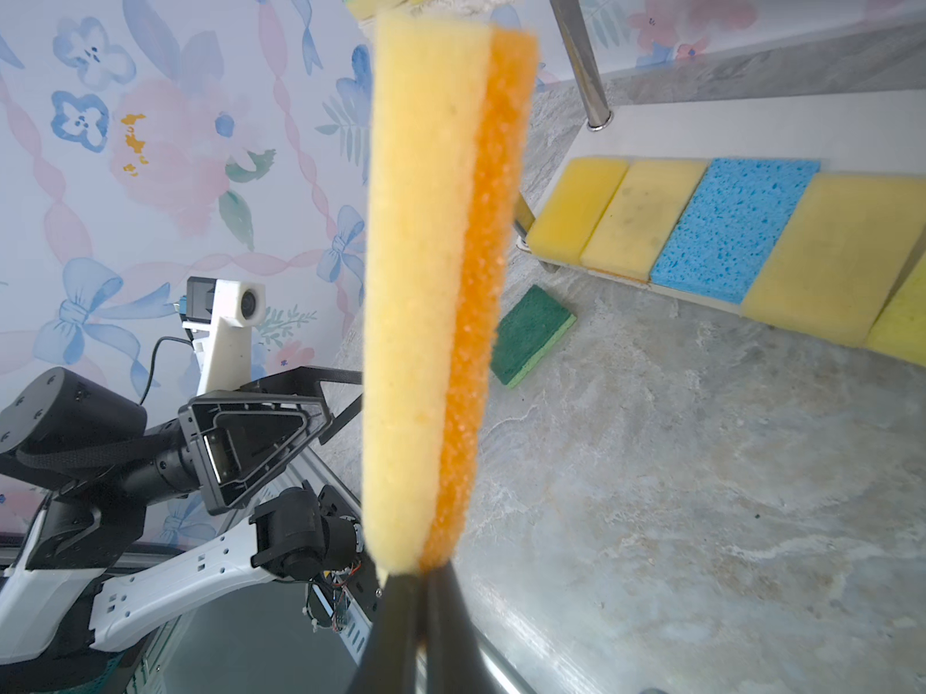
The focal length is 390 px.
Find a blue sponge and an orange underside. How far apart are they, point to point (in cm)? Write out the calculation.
Blue sponge: pixel (730, 225), depth ≈ 33.5 cm
Orange underside: pixel (514, 59), depth ≈ 5.4 cm
Gap across the image ≈ 26.1 cm
Depth gap = 33.5 − 5.4 = 28.1 cm
Straight-line distance = √(gap across the image² + depth gap²) = √(26.1² + 28.1²) = 38.4 cm
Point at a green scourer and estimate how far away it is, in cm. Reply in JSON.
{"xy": [537, 321], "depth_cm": 48.8}
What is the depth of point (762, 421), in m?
0.337
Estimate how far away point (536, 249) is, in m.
0.449
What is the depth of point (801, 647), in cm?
27.9
